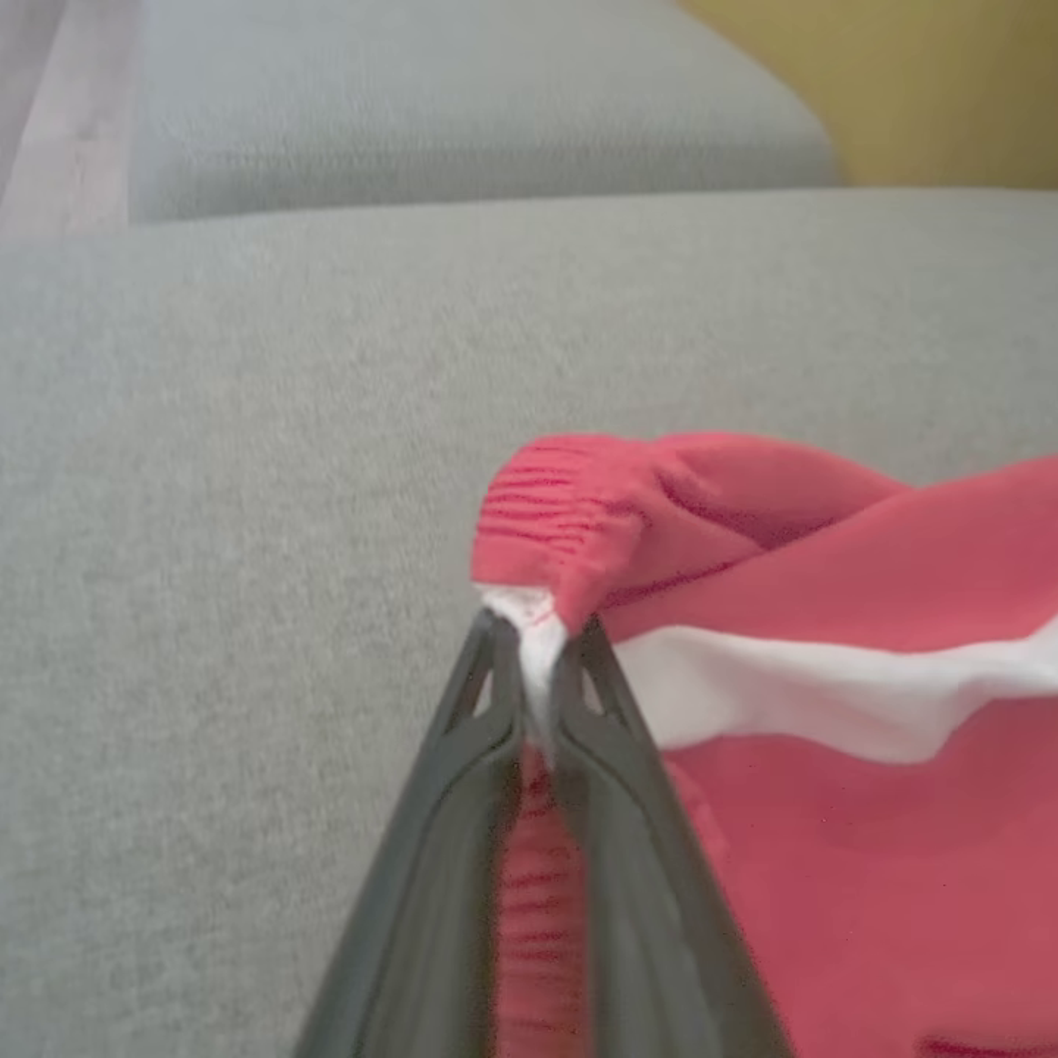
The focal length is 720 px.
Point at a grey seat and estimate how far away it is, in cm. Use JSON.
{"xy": [316, 100], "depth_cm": 47.1}
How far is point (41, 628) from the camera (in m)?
0.17
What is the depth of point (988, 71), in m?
0.52
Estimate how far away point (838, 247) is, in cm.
33.8
